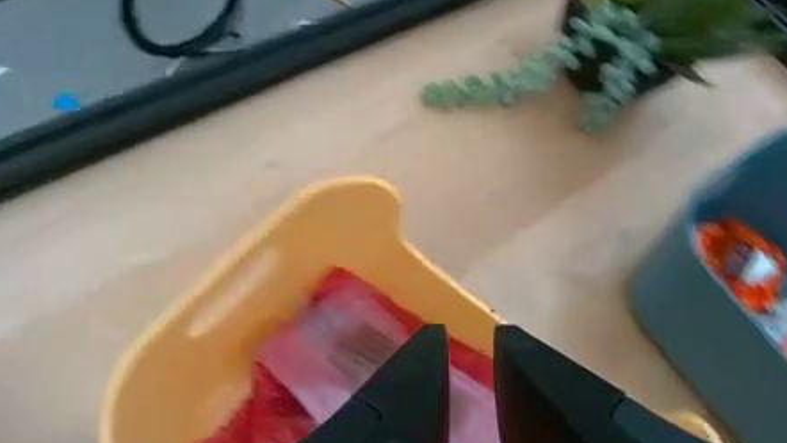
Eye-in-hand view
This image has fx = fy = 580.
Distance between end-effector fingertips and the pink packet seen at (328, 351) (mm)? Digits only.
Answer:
159
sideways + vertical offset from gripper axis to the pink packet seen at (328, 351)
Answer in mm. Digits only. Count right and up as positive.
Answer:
-55, -74
